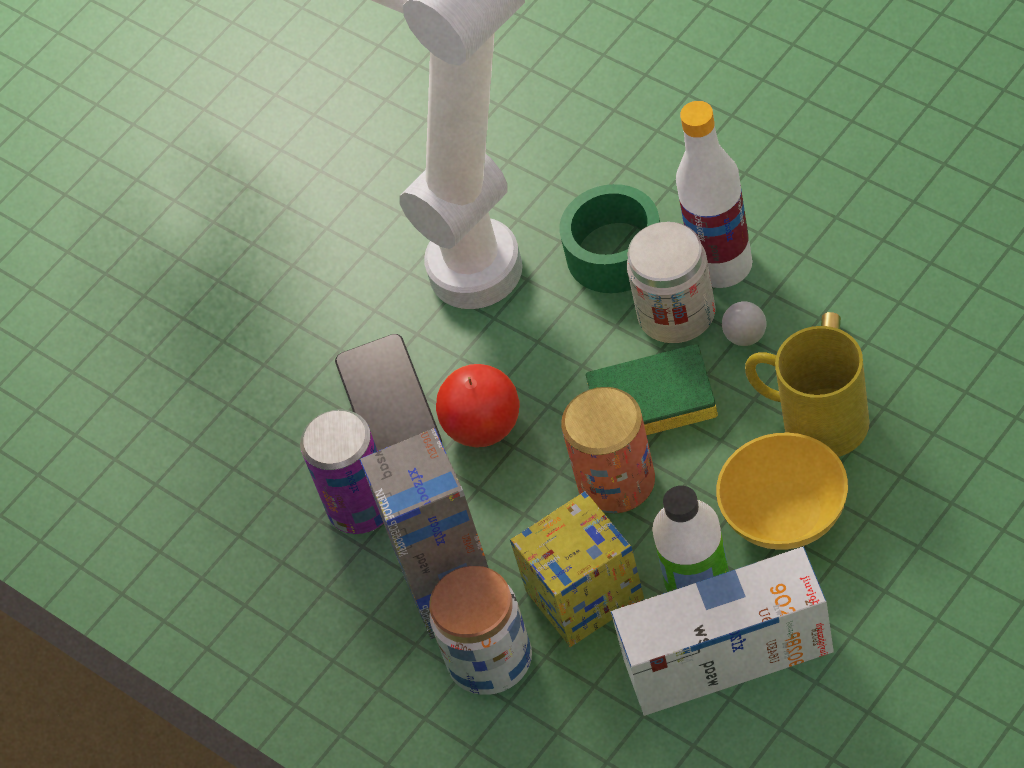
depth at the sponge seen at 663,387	2.7 meters
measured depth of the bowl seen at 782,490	2.6 meters
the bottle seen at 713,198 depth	2.7 meters
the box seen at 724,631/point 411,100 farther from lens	point 411,100
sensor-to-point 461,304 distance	2.8 meters
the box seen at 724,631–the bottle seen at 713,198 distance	0.4 meters
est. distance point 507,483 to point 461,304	0.2 meters
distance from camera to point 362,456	2.6 meters
